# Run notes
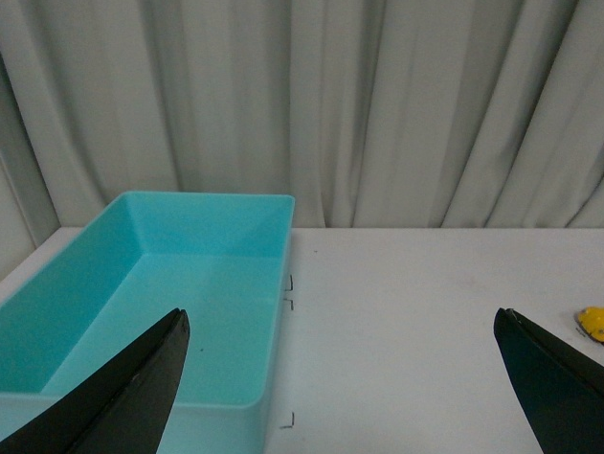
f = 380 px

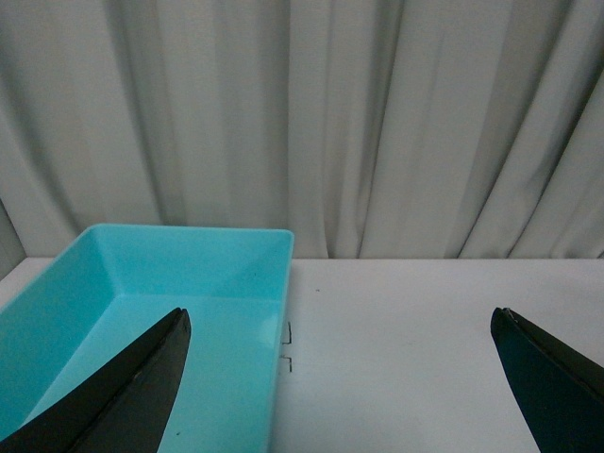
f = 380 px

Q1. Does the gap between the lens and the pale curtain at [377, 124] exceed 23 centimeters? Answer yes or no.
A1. Yes

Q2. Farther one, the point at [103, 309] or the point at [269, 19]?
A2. The point at [103, 309]

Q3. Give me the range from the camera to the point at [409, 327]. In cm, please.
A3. 45.5 centimeters

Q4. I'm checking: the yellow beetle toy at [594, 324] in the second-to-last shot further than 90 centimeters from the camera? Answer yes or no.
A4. No

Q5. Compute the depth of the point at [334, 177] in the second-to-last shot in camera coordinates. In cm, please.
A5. 57.4 centimeters

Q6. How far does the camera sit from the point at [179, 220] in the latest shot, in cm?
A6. 52.5 centimeters

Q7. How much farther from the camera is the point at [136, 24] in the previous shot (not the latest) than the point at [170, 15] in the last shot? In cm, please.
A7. 8.1 centimeters

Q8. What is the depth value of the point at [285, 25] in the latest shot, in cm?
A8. 39.3 centimeters

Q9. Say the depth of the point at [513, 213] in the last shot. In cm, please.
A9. 52.4 centimeters

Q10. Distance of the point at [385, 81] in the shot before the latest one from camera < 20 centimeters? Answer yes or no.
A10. No

